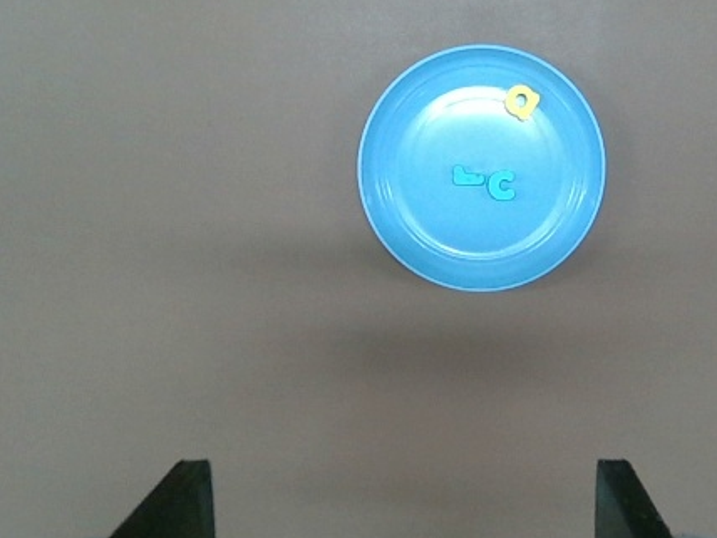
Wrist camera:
[request] my fingertips and the blue plate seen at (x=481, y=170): how far apart, in millimetres? No need to be exact.
[reply] 390mm
